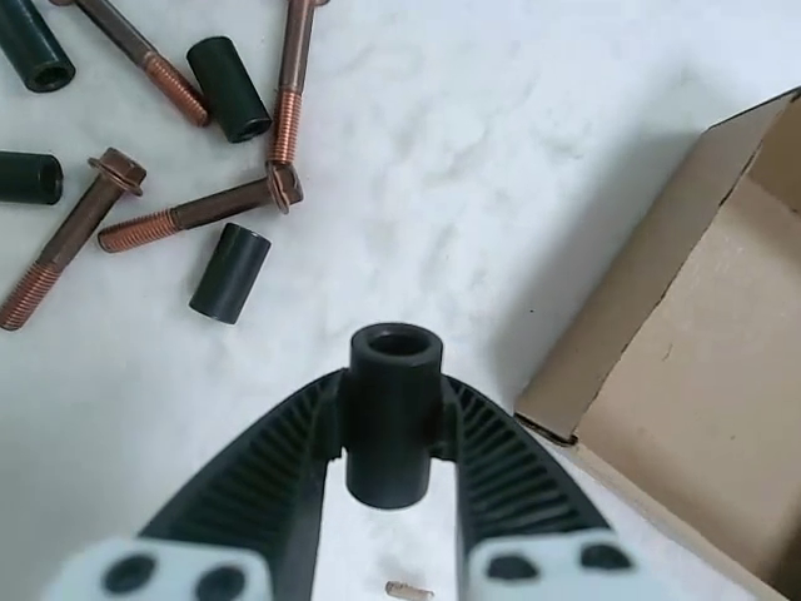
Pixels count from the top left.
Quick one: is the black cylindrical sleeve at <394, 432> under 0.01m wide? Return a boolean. false
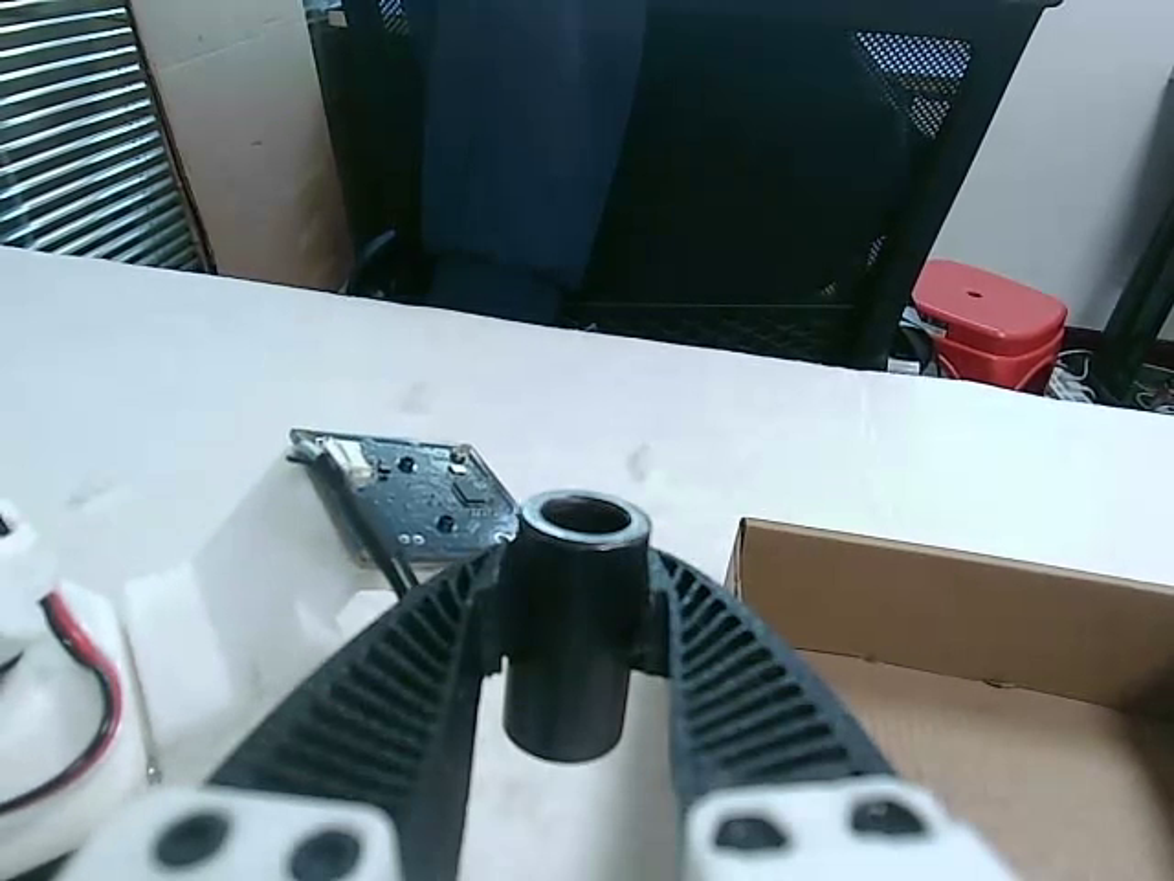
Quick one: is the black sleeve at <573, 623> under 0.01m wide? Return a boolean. false
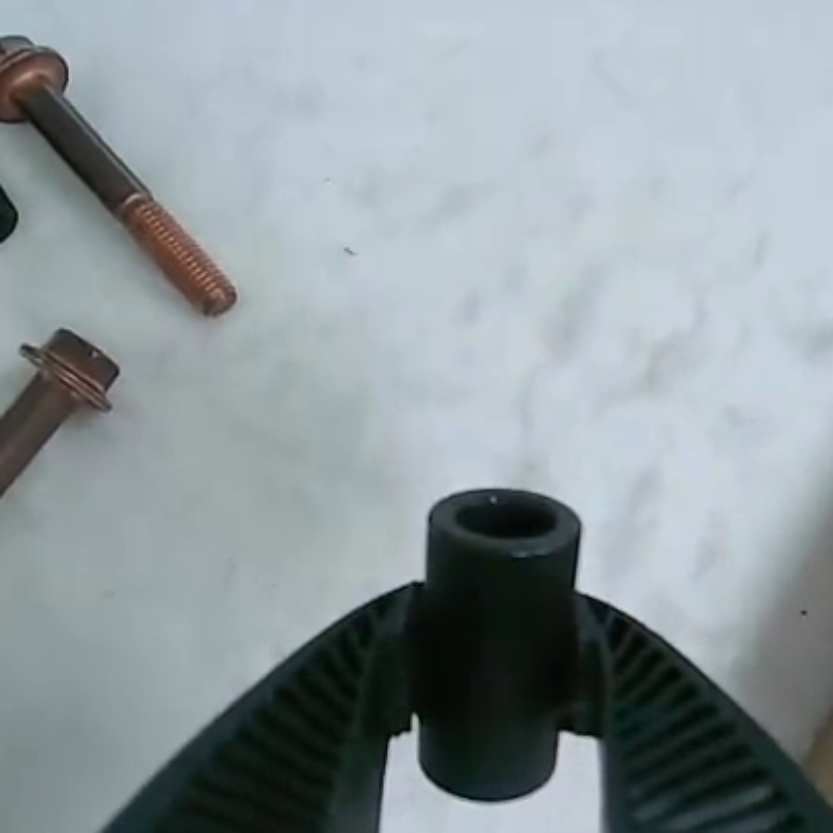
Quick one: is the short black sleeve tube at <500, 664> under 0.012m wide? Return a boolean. false
